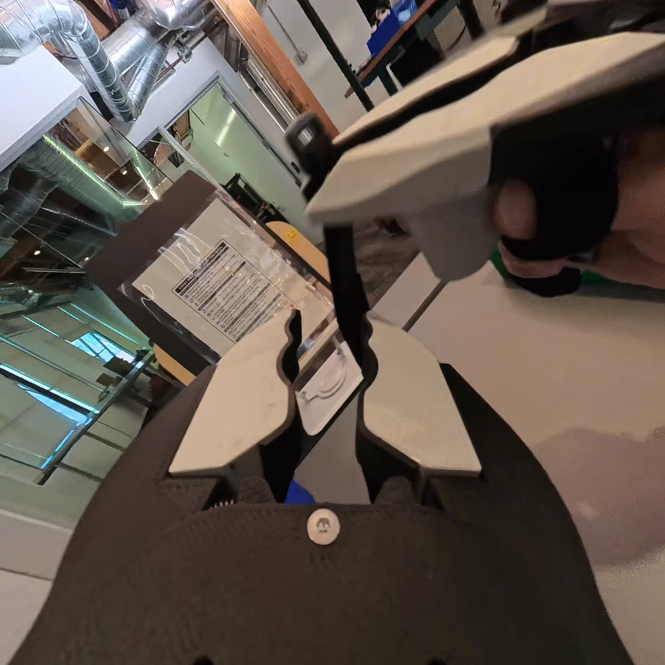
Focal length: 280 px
In camera coordinates, the surface at 12,483 has a depth of 7.9 feet.
In camera coordinates, the surface at 466,20 has a depth of 7.5 feet.
Depth comparison of the surface at 16,54 and the surface at 230,142: the farther is the surface at 230,142.
By my estimate, the surface at 645,380 is 0.9 feet from the camera.
Looking through the camera, the surface at 437,213 is about 0.3 feet away.
Relative to the camera, the surface at 553,397 sits at a depth of 1.1 feet.
